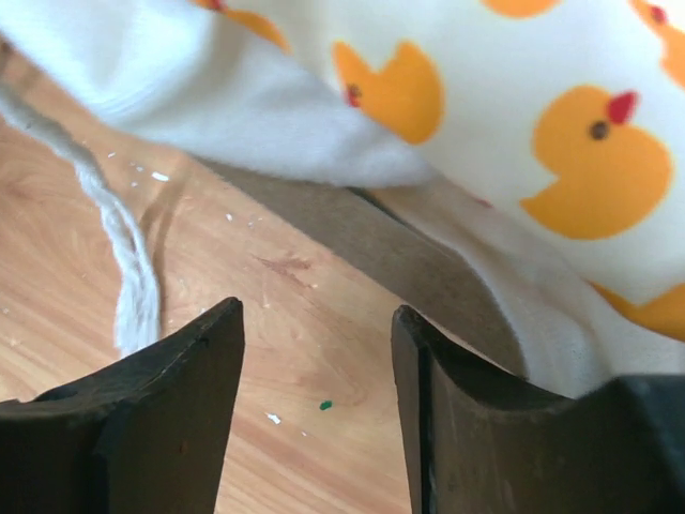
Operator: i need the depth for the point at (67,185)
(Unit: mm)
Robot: 217 mm.
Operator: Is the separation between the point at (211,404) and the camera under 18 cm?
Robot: Yes.
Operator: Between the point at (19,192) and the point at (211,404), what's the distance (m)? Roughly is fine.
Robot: 0.18 m.
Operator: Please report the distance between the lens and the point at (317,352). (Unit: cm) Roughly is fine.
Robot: 21 cm.
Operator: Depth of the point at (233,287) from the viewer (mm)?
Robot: 214 mm.
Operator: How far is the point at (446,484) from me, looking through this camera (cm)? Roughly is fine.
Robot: 7 cm.
